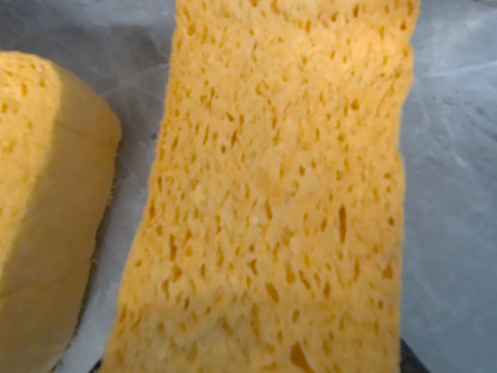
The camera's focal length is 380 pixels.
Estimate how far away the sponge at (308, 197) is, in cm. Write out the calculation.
Actual size ≈ 5.1 cm
Edges: (148, 193), (403, 200)
Apparent size = √((403 - 148)² + (200 - 193)²) = 255 px
Depth = focal length × actual size / apparent size = 380 × 5.1 / 255 = 7.6 cm
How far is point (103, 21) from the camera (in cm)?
12.0
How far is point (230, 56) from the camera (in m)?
0.084
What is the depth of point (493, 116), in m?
0.111
